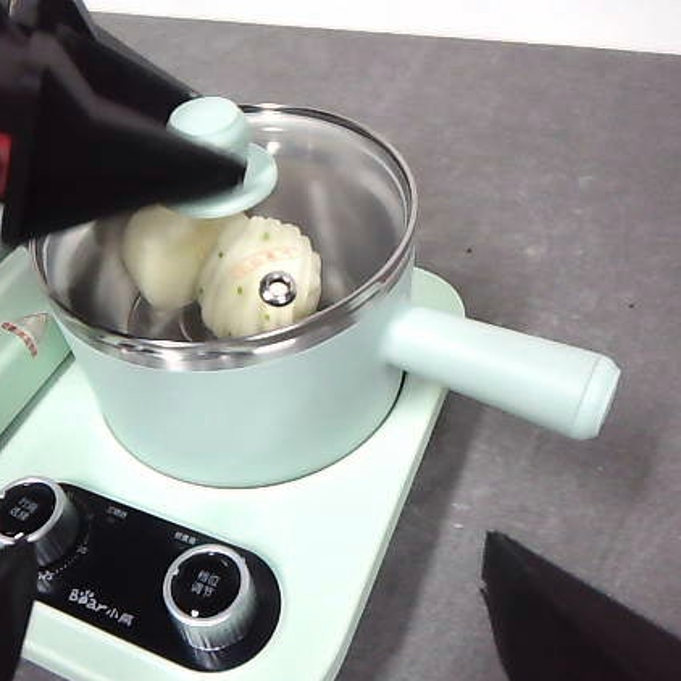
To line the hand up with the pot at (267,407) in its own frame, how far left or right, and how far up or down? 3mm to the right and 37mm down
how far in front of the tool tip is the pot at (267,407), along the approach About 154mm
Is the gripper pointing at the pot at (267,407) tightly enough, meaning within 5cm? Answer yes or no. Yes
